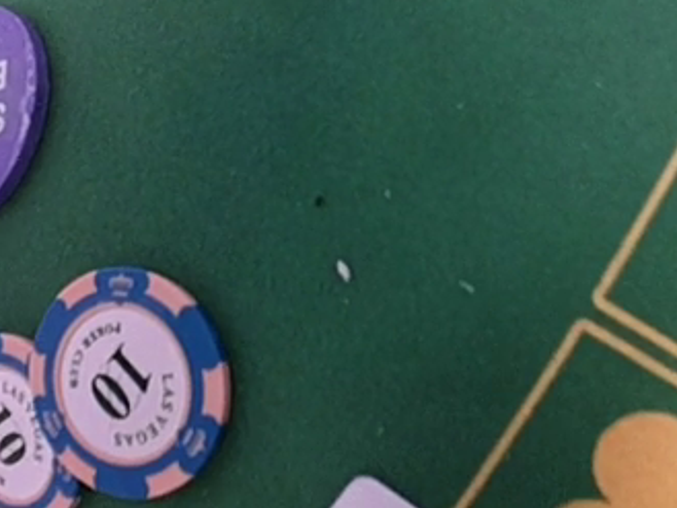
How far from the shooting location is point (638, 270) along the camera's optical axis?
9.4 cm

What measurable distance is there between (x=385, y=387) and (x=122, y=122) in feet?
0.221

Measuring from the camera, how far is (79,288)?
0.393 feet

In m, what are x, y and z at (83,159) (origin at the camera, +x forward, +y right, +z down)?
(0.127, -0.049, -0.017)

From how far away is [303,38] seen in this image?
0.373 feet

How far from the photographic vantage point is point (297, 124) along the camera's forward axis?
11.3 cm

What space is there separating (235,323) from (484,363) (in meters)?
0.041

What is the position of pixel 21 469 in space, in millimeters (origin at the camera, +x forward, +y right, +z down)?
(126, -63, 43)

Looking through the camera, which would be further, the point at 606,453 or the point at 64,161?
the point at 64,161

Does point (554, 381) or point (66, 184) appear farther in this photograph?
point (66, 184)

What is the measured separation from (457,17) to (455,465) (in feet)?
0.228

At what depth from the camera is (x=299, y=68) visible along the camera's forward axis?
0.372 feet

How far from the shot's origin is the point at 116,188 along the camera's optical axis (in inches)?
4.88

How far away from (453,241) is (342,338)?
0.074 feet

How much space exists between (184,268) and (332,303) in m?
0.027

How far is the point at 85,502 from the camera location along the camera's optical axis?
0.123 m

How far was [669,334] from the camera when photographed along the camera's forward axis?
92 millimetres

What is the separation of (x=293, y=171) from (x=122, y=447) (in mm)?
56

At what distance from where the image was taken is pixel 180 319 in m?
0.114

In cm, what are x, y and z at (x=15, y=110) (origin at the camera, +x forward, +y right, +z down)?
(13.0, -6.6, -2.7)

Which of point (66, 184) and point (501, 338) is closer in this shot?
point (501, 338)
